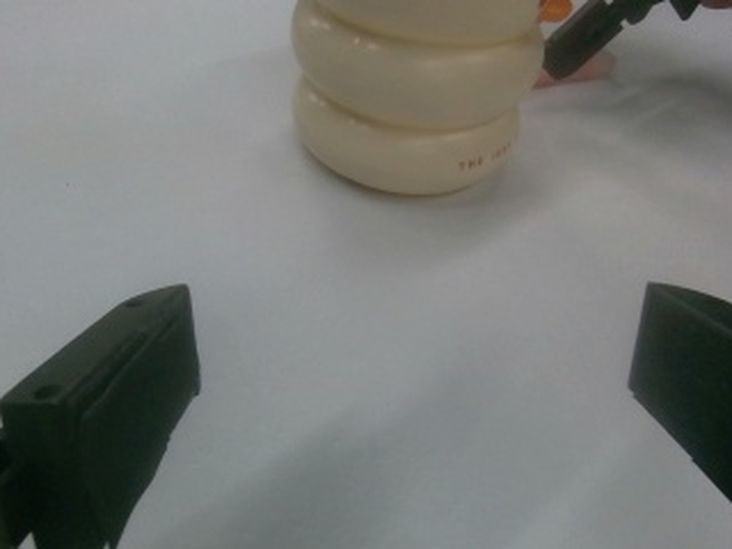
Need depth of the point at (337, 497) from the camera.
Around 13.0 cm.
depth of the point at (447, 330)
Around 17.0 cm.
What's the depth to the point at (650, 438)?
Around 15.0 cm.
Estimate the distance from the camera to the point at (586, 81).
Around 31.1 cm.
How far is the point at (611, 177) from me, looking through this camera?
Around 24.2 cm.
